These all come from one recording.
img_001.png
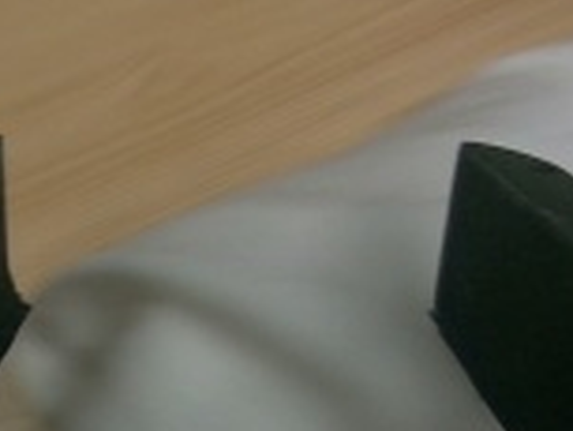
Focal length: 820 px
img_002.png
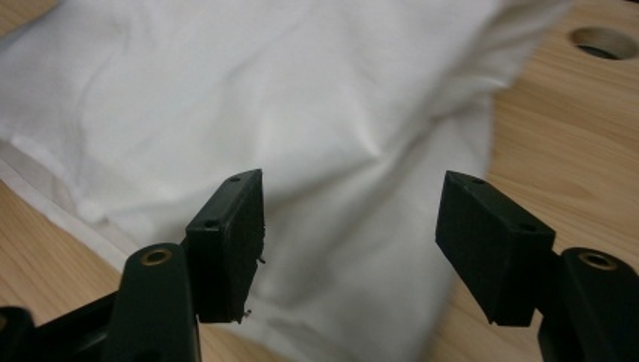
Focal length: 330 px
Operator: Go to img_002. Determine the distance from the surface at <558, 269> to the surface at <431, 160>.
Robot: The vector from the surface at <558, 269> to the surface at <431, 160> has a length of 4.8 inches.
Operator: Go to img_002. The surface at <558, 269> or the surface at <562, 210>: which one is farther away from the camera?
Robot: Measured from the camera, the farther of the surface at <558, 269> and the surface at <562, 210> is the surface at <562, 210>.
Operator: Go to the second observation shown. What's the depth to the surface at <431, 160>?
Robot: Seen from the camera, the surface at <431, 160> lies at a depth of 7.1 inches.
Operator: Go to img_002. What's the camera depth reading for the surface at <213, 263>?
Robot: The surface at <213, 263> sits 2.7 inches from the camera.
